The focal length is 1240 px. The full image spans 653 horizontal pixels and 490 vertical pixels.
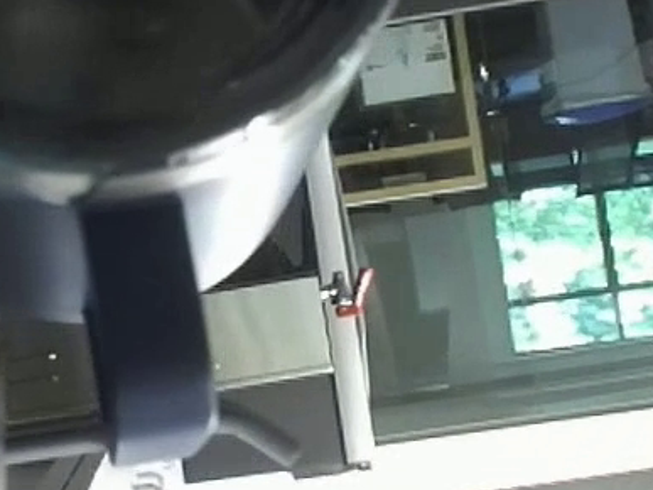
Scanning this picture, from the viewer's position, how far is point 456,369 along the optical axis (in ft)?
18.73

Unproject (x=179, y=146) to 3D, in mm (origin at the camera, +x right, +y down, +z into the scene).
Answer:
(-19, -13, 157)

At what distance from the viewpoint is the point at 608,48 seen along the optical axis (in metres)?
5.62

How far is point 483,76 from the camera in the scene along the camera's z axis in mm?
5860

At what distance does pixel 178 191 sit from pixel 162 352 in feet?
0.07

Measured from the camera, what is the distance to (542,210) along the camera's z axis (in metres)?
5.66

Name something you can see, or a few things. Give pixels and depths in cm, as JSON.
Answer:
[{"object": "handle", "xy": [151, 360], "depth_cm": 17.0}]

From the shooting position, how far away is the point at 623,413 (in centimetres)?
521.7

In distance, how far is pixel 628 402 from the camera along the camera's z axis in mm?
5342

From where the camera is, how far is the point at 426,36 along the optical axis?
6.02 meters

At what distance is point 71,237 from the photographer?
0.556 ft

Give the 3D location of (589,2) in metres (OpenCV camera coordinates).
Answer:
(1.121, -1.060, 5.692)
